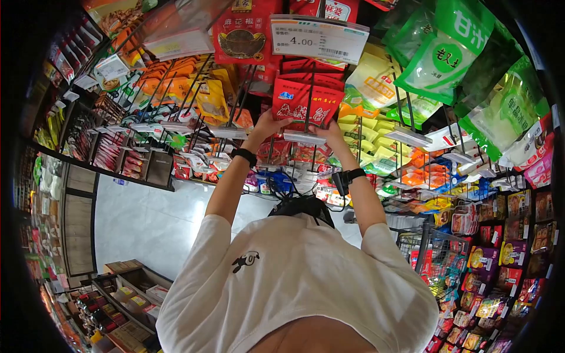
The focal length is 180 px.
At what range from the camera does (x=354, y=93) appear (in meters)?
0.426

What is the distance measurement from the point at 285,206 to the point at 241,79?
0.482 m

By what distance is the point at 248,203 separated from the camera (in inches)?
59.58

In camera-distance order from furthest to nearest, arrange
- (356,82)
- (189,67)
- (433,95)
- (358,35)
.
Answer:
(189,67), (356,82), (433,95), (358,35)

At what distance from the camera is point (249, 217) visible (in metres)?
1.361

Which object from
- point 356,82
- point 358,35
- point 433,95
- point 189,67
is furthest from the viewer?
point 189,67

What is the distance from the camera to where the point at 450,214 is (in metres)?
1.180

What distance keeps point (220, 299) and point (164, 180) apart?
4.939 ft

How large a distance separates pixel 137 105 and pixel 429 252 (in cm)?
167.3

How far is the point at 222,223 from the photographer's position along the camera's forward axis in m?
0.326

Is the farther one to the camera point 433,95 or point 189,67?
point 189,67

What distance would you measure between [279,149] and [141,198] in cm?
160.0

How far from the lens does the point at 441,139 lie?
0.429 meters

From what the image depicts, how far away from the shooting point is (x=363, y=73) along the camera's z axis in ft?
1.126

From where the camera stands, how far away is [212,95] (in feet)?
1.442

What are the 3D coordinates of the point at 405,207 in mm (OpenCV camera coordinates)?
(929, 221, 1230)

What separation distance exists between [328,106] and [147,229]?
176.7cm

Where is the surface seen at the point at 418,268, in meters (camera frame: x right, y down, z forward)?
(0.501, 0.347, 0.510)

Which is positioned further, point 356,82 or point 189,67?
point 189,67

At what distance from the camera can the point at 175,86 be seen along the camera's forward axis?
47.8cm

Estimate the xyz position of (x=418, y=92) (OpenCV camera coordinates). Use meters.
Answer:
(0.206, -0.140, 0.210)

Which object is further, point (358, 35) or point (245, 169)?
point (245, 169)

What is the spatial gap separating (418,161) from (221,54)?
83.2 cm
